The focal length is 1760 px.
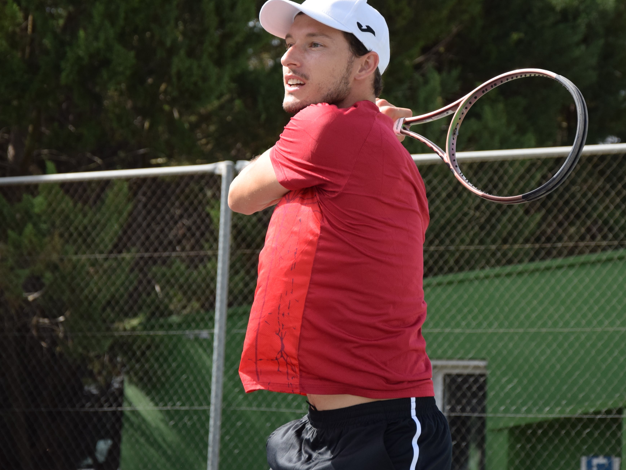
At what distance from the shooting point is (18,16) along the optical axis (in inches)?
519

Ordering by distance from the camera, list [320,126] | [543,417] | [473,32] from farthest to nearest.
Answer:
1. [473,32]
2. [543,417]
3. [320,126]

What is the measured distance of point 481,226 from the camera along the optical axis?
16.3 metres

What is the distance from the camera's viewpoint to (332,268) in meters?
4.42

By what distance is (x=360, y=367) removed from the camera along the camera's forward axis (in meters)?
4.40

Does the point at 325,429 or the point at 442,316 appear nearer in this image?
the point at 325,429

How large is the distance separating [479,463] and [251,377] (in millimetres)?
9225

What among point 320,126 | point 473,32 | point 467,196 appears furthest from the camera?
point 473,32

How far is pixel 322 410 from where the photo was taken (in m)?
4.55

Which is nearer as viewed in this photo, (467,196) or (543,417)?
(543,417)

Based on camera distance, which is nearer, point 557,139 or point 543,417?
point 543,417

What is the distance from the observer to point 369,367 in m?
4.41

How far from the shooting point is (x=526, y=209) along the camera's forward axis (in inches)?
661

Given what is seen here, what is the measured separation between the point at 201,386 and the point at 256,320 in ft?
31.2

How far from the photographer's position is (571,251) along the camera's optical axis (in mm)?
19945

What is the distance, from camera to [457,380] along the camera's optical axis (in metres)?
13.8

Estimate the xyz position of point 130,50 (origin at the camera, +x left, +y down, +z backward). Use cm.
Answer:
(141, -141, -1357)

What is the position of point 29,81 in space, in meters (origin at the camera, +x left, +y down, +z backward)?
(2.20, -1.19, -13.67)

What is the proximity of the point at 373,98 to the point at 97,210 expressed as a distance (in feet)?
28.3

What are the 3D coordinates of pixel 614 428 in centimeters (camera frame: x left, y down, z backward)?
(-218, 140, -1276)

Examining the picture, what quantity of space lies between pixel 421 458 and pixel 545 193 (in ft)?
3.37

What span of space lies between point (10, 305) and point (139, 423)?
168 centimetres

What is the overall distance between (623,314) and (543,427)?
1.11 meters
